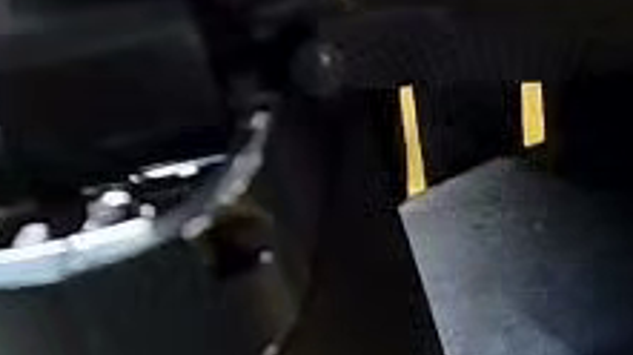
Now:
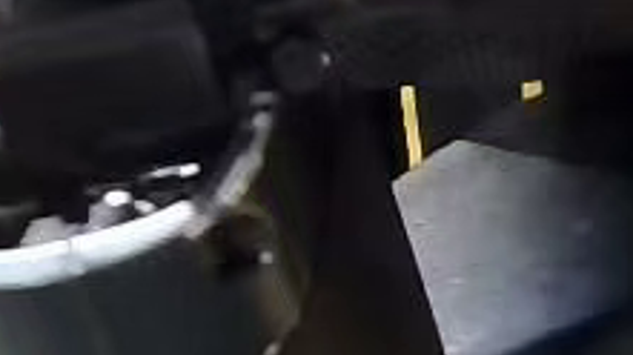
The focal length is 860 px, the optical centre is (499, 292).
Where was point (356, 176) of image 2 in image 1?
on the gripper
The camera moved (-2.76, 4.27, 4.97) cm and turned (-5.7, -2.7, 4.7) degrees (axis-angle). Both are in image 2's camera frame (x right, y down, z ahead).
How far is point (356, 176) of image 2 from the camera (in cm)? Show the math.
Same point in image 1: it moves with the camera, so can't triangulate
Depth ≈ 6.4 cm
